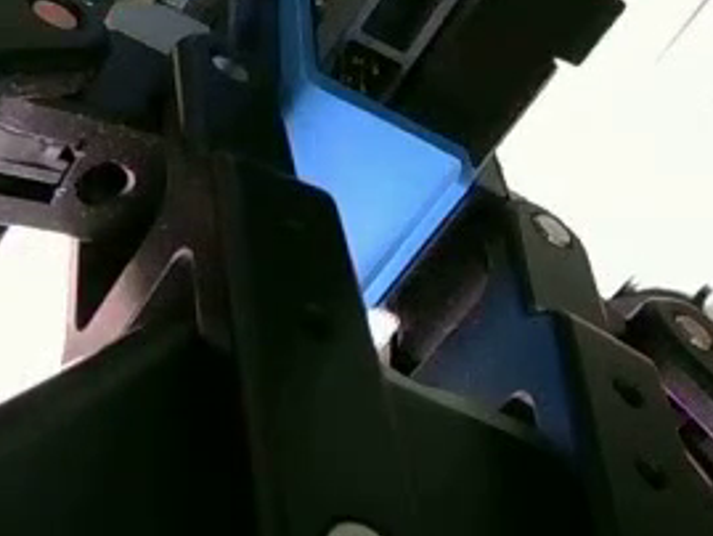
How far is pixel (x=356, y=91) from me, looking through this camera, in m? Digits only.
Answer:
0.132
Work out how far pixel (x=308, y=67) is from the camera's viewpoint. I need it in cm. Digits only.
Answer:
12.5
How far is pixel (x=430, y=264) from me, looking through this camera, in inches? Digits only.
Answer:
5.3
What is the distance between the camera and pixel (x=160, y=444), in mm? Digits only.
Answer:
77
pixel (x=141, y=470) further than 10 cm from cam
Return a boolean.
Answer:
false
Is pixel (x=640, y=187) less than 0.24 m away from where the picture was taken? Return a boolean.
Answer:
false
